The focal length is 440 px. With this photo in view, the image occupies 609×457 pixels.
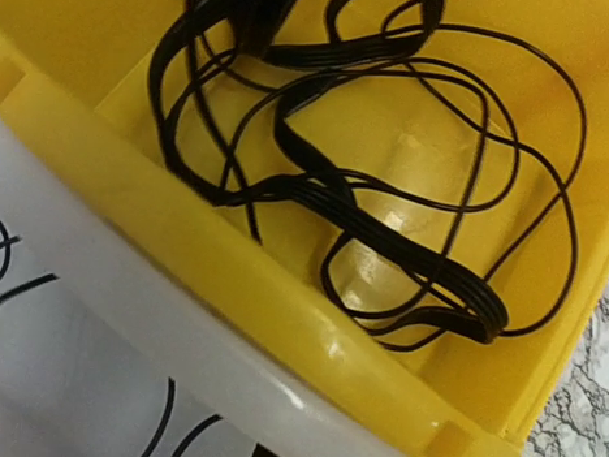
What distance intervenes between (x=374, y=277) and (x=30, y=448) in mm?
130

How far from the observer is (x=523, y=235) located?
0.472 ft

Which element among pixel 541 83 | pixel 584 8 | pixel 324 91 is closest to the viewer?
pixel 584 8

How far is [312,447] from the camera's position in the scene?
58 mm

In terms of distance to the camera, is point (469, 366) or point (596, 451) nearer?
point (469, 366)

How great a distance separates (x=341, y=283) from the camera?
0.450 feet

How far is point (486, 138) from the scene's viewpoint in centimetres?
15.0

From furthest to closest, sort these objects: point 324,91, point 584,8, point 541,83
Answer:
point 324,91 > point 541,83 > point 584,8

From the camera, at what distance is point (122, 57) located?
0.396 feet

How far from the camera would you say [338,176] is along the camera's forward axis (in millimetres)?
119

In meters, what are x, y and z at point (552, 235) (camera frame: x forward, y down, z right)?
(0.130, 0.002, 0.082)

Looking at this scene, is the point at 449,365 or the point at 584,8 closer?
the point at 584,8

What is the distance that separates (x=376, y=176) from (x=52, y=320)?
115 mm

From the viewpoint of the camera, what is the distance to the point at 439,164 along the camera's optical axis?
0.482 feet

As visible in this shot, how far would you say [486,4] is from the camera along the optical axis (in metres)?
0.107

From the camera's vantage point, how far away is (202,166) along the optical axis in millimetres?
133

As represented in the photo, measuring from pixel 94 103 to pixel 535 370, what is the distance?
0.150 meters

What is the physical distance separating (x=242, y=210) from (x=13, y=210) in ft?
0.265

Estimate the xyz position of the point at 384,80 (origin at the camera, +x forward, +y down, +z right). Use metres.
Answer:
(0.147, -0.052, 0.028)

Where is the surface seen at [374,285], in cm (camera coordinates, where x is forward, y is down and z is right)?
(13.9, 1.8, 2.2)

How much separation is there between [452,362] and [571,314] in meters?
0.041

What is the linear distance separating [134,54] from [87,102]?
0.85 inches

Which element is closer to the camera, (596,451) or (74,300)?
(74,300)
